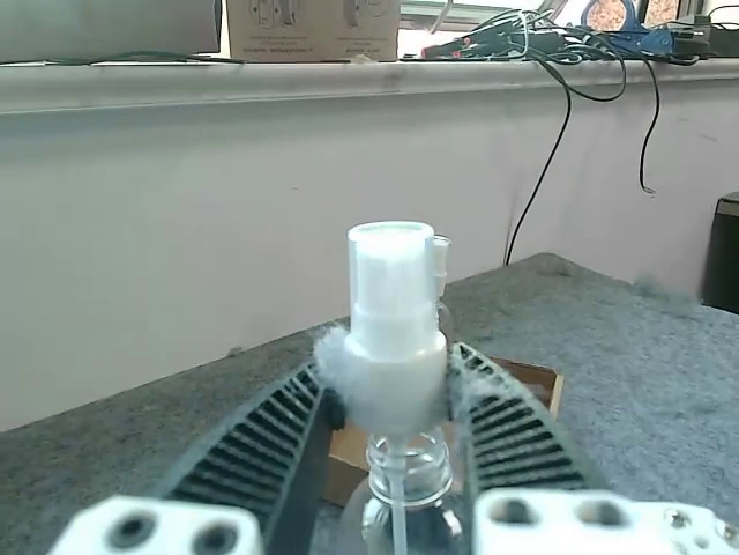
### what's the real distance pixel [335, 79] to pixel [21, 177]
27.1 centimetres

### As seen in the photo, which lies farther from the camera: pixel [689, 182] or pixel [312, 274]?
Pixel [689, 182]

### How far from pixel [312, 274] is pixel [654, 65]?
60.6 centimetres

### Estimate the camera's range to pixel [118, 402].
46.1 centimetres

### Measure pixel [689, 182] to pixel [304, 121], straight line.
76.4 centimetres

